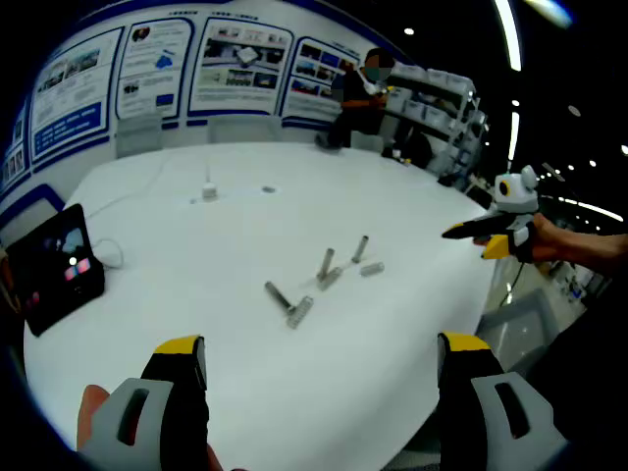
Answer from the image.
distance from the point at (182, 268) to the point at (335, 332) (meters) = 0.250
table position in the image = (235, 265)
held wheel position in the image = no held wheel visible
camera-nearest of the point at (399, 245) and the point at (178, 165) = point at (399, 245)
can see the pins = yes
